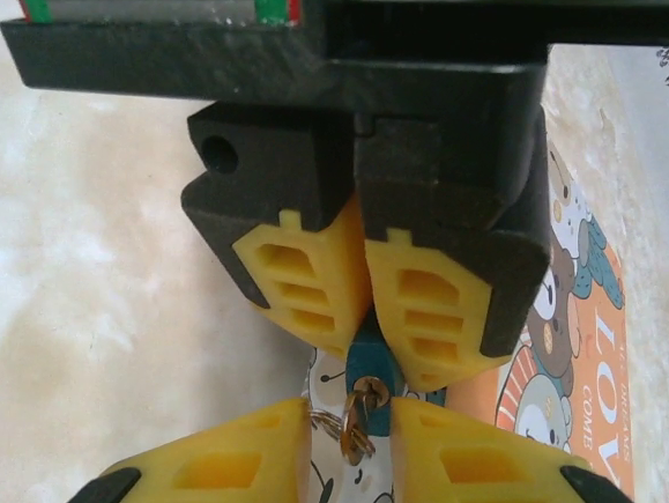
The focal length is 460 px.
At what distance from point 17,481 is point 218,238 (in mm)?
108

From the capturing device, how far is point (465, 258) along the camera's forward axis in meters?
0.063

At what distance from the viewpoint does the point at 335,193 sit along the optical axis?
2.71 inches

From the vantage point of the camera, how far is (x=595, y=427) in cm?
16.8

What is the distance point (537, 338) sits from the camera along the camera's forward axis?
155 millimetres

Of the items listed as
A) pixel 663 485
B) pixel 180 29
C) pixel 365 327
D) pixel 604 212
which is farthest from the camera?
pixel 604 212

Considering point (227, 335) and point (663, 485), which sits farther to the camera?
point (663, 485)

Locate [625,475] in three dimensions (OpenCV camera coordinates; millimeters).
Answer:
(115, 88, 174)

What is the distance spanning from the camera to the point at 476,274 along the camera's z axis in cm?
6.6

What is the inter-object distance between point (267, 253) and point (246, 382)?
10.6cm

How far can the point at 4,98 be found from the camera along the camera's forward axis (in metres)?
0.152

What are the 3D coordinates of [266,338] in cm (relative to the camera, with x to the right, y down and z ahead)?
(-2.7, 3.5, 18.3)

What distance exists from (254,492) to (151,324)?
114 mm

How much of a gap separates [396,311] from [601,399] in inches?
5.59

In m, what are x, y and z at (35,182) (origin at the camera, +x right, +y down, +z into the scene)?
(-0.099, -0.023, 0.151)

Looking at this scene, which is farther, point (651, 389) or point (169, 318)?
point (651, 389)

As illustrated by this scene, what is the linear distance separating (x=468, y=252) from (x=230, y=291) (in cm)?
13.3

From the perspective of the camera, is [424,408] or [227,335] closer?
[424,408]

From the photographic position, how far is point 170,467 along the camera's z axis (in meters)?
0.065

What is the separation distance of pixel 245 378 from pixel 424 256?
0.419 ft

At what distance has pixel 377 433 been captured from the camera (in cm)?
10.1

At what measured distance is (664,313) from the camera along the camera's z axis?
41.4cm

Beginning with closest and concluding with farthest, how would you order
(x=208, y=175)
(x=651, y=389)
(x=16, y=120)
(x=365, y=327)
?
(x=208, y=175)
(x=365, y=327)
(x=16, y=120)
(x=651, y=389)
